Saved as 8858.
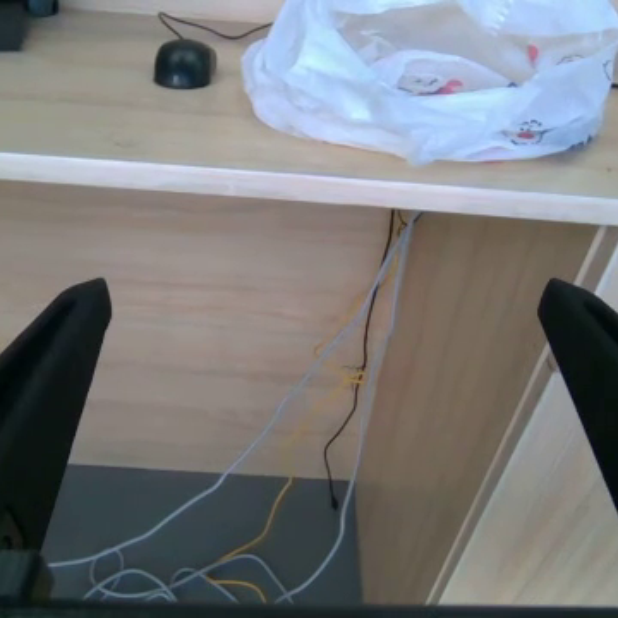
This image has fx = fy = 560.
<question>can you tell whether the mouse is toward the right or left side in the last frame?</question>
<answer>Left</answer>
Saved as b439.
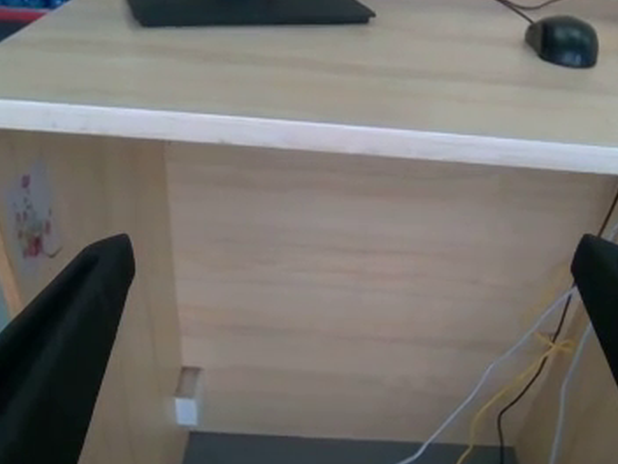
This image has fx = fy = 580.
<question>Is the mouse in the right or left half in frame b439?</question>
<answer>Right</answer>
